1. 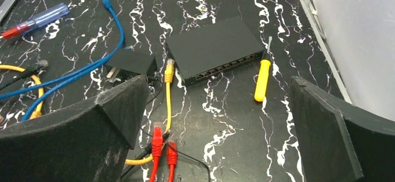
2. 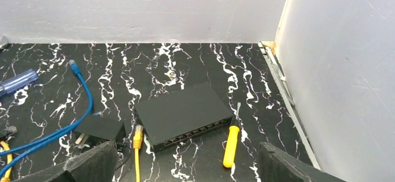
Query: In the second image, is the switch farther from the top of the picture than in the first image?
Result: Yes.
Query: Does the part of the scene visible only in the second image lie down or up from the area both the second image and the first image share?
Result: Up.
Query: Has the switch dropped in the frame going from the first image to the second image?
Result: Yes.
